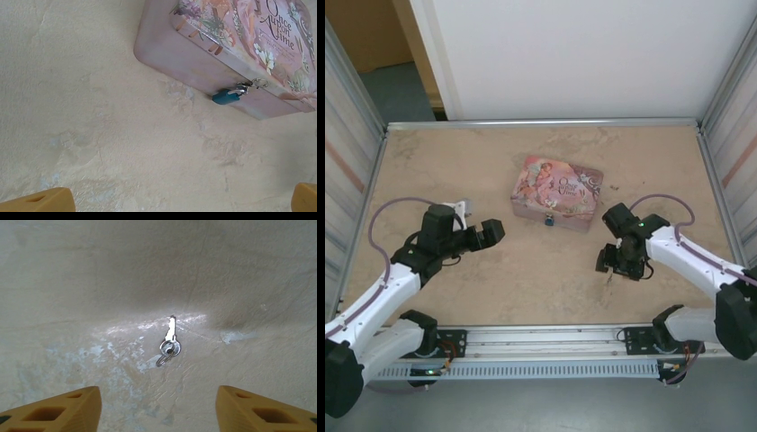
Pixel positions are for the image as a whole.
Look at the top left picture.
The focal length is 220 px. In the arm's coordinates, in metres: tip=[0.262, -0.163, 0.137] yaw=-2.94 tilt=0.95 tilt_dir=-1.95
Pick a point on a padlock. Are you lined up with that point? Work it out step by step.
Padlock: pixel (228, 97)
Spot straight below the gripper: (92, 187)
Gap right in the picture ≈ 0.139 m
Gap up in the picture ≈ 0.103 m
Picture right, in the arm's axes = (cos(yaw), sin(yaw)) = (cos(-2.94), sin(-2.94)) = (-0.980, -0.200)
Picture up, in the arm's axes = (-sin(yaw), cos(yaw)) = (0.200, -0.980)
Move = gap right · picture right + gap up · picture up = 0.139 · (-0.980, -0.200) + 0.103 · (0.200, -0.980) = (-0.116, -0.129) m
Target = tip + move = (0.262, -0.163) + (-0.116, -0.129) = (0.146, -0.292) m
Length of the move = √((-0.116)² + (-0.129)²) = 0.173 m
Lined up (within 0.02 m)? 0.173 ≥ 0.02, so no
